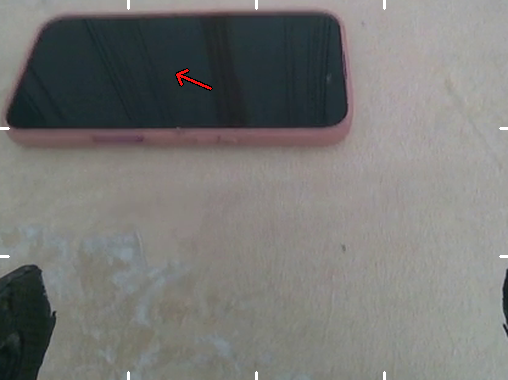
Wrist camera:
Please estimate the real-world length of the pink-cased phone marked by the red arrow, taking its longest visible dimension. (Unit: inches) 5.8
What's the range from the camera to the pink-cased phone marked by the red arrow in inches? 8.3
